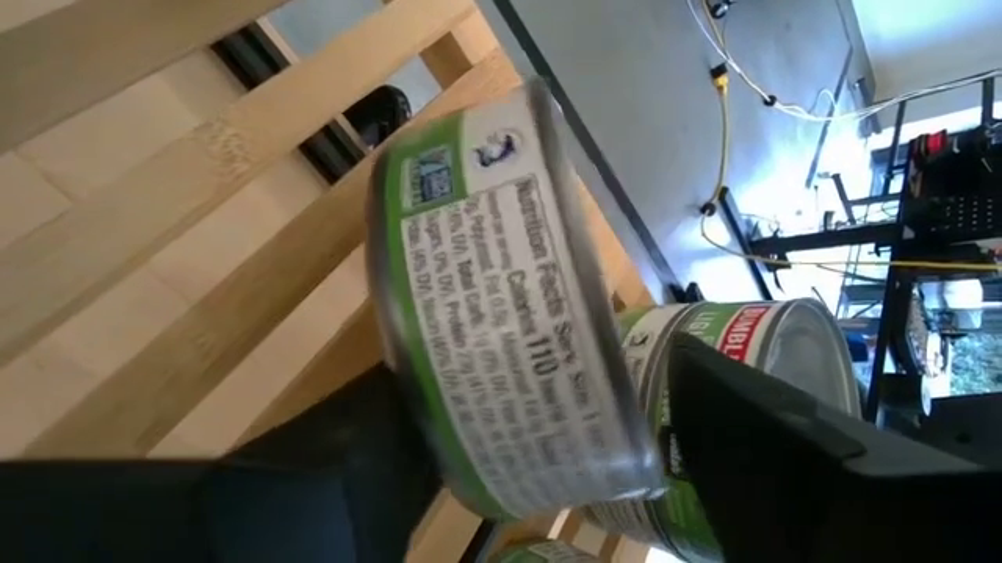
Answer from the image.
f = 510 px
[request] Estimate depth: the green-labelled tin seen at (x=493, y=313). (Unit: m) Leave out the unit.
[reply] 0.077
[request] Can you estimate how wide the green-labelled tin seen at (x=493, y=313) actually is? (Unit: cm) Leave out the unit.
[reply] 3.6
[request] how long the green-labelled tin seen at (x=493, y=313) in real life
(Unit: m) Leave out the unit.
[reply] 0.072
